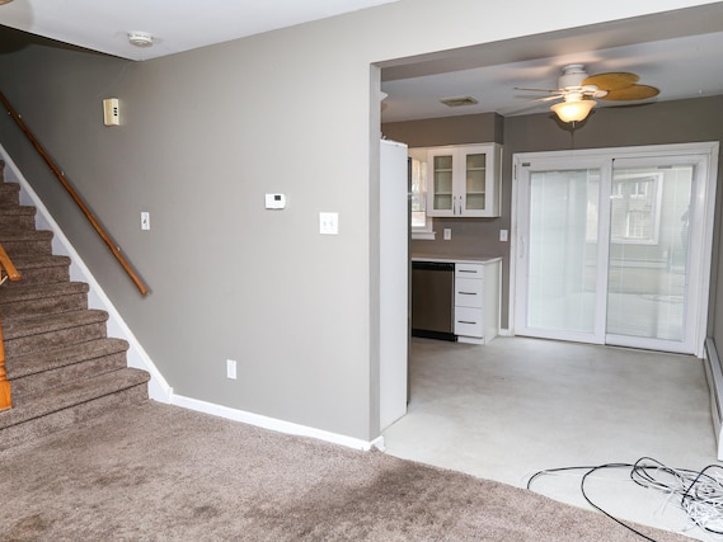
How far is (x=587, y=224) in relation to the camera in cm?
550

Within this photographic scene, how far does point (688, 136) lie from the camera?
4879 mm

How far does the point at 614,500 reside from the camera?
2508 millimetres

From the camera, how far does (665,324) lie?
5243 mm

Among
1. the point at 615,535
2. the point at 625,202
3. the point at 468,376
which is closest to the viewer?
the point at 615,535

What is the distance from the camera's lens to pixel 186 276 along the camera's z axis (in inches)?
141

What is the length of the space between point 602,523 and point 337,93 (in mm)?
2359

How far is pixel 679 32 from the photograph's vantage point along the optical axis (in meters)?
3.08

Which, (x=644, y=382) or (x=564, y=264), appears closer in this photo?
(x=644, y=382)

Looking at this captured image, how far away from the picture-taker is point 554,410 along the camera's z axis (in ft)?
12.0

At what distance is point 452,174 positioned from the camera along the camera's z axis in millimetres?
5757

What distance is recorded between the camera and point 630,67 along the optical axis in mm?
3931

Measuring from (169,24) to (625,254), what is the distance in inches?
178

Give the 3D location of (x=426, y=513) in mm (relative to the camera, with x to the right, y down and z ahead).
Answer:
(281, 1053, 2369)

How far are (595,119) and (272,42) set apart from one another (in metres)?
3.55

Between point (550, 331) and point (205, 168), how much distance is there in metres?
3.96

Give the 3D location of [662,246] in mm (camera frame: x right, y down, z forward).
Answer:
(2867, -230, 5196)

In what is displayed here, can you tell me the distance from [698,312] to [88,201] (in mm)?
5261

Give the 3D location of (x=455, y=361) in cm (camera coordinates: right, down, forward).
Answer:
(84, 80, 487)

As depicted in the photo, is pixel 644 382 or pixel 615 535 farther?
pixel 644 382

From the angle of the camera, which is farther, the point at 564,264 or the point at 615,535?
the point at 564,264

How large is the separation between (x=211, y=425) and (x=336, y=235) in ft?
4.79

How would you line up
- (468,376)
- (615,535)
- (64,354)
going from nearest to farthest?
1. (615,535)
2. (64,354)
3. (468,376)
